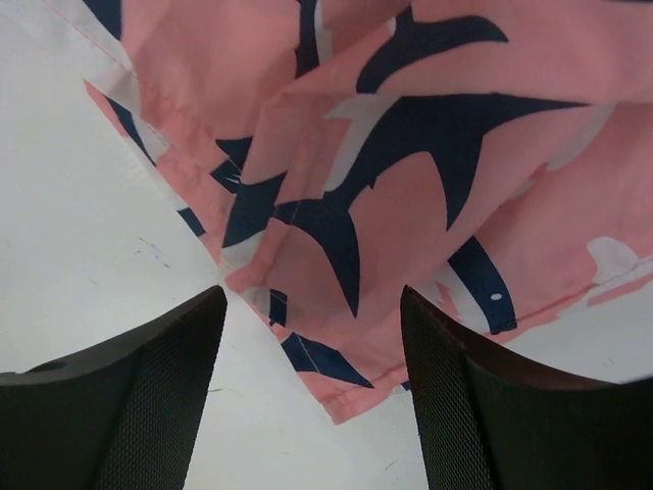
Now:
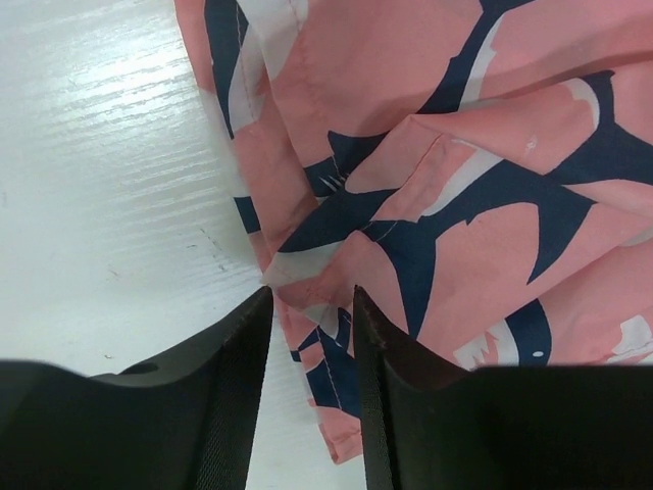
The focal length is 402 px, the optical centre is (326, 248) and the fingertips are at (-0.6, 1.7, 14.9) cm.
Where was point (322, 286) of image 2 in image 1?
[253, 272]
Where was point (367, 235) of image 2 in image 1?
[281, 220]
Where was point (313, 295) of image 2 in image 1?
[247, 282]
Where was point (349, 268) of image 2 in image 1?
[275, 253]
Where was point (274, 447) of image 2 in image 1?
[274, 413]
